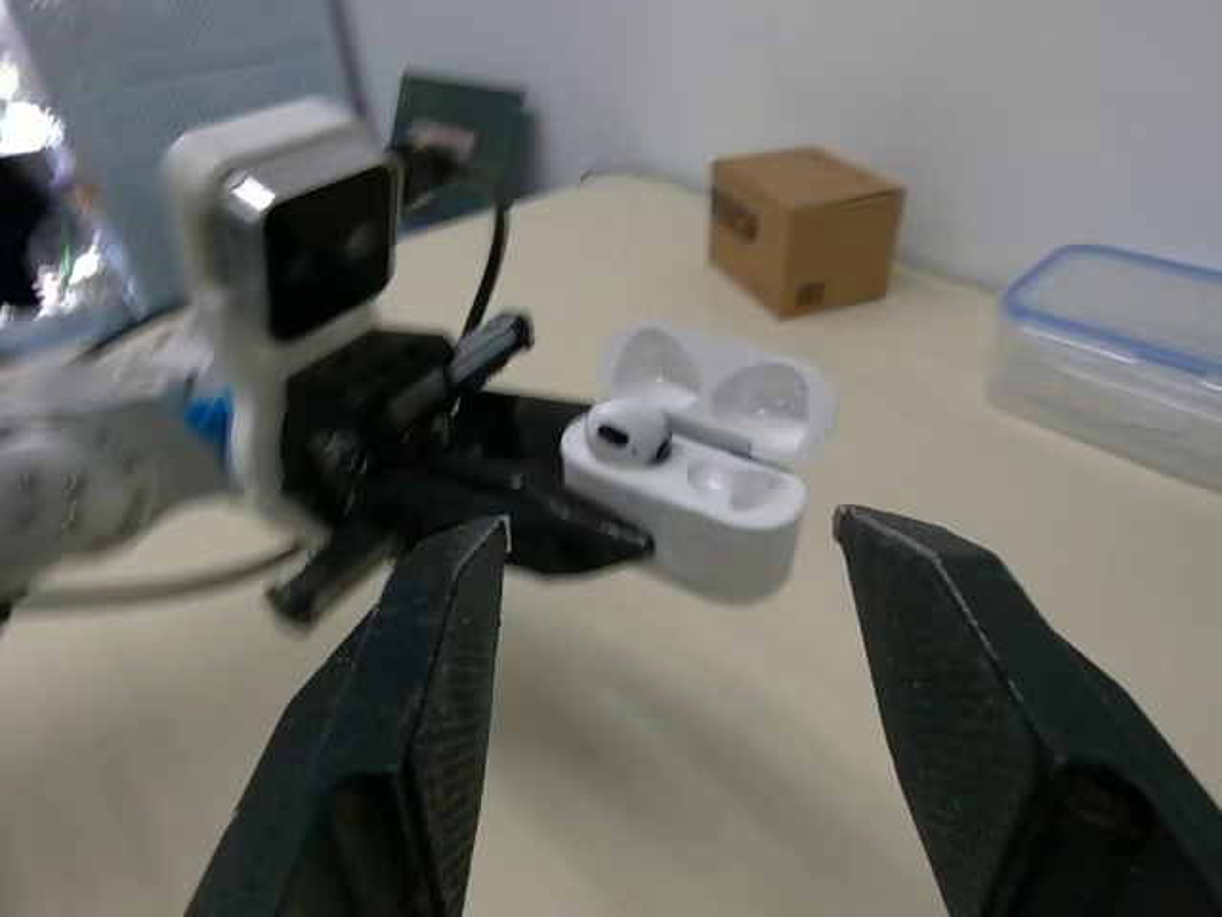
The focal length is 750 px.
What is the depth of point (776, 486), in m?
0.17
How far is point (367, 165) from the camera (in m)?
0.18
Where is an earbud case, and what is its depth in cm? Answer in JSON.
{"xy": [722, 505], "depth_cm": 16.3}
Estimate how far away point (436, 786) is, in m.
0.07
